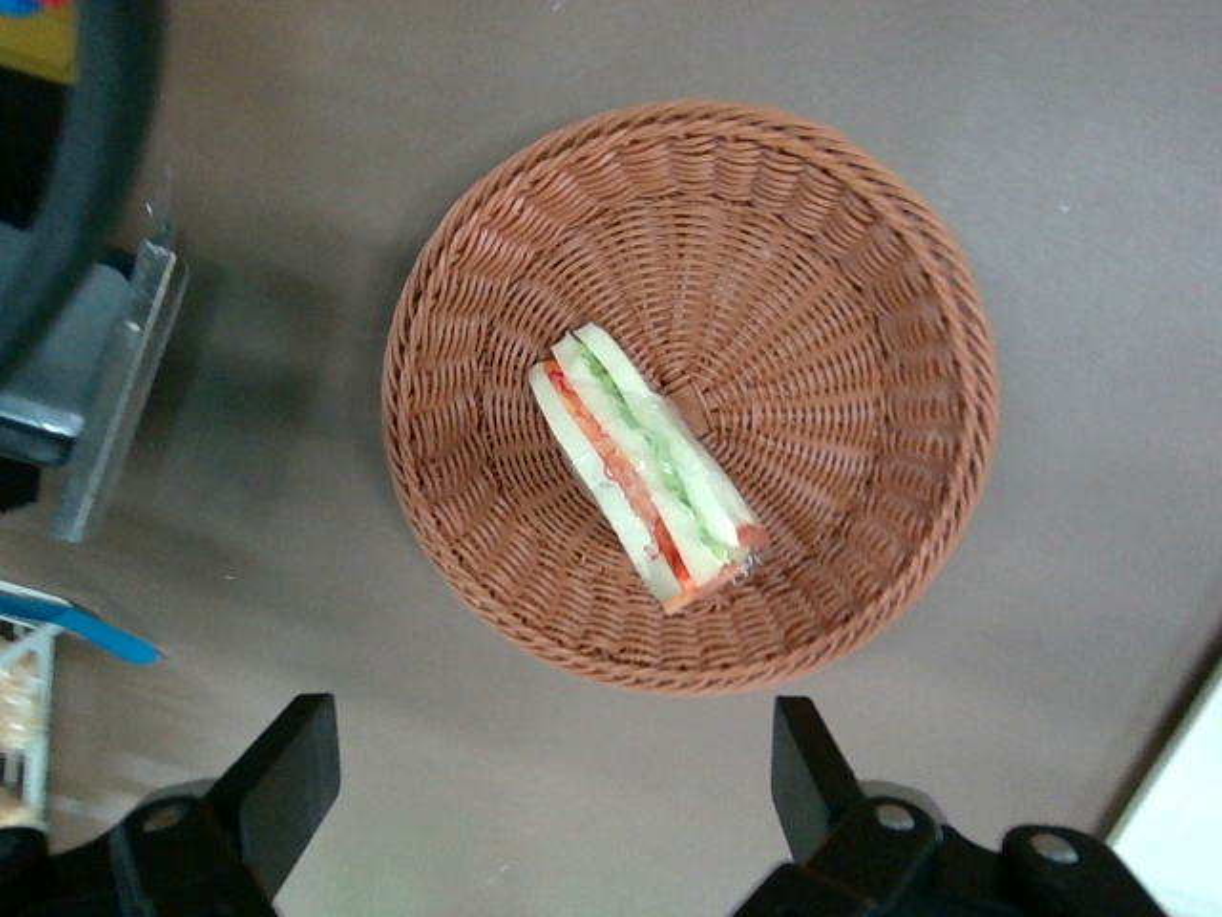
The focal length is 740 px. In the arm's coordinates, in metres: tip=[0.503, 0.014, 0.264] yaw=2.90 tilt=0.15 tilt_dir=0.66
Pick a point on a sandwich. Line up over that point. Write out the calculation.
Sandwich: pixel (644, 465)
Going straight down, the gripper lands at: (620, 483)
Error right in the image ≈ 0.010 m
Error up in the image ≈ 0.008 m
Image right, in the arm's axes = (cos(yaw), sin(yaw)) = (cos(2.90), sin(2.90)) = (-0.971, 0.239)
Image up, in the arm's axes = (-sin(yaw), cos(yaw)) = (-0.239, -0.971)
Move = error right × image right + error up × image up = 0.010 × (-0.971, 0.239) + 0.008 × (-0.239, -0.971) = (-0.012, -0.005) m
New position = tip + move = (0.503, 0.014) + (-0.012, -0.005) = (0.491, 0.009) m
Distance to move = √((-0.012)² + (-0.005)²) = 0.013 m
Lined up before moving (within 0.02 m)? 0.013 < 0.02, so yes
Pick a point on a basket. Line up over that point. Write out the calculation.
Basket: pixel (879, 287)
Going straight down, the gripper lands at: (620, 483)
Error right in the image ≈ 0.120 m
Error up in the image ≈ 0.080 m
Image right, in the arm's axes = (cos(yaw), sin(yaw)) = (cos(2.90), sin(2.90)) = (-0.971, 0.239)
Image up, in the arm's axes = (-sin(yaw), cos(yaw)) = (-0.239, -0.971)
Move = error right × image right + error up × image up = 0.120 × (-0.971, 0.239) + 0.080 × (-0.239, -0.971) = (-0.136, -0.049) m
New position = tip + move = (0.503, 0.014) + (-0.136, -0.049) = (0.367, -0.035) m
Distance to move = √((-0.136)² + (-0.049)²) = 0.145 m
Lined up before moving (within 0.02 m)? 0.145 ≥ 0.02, so no
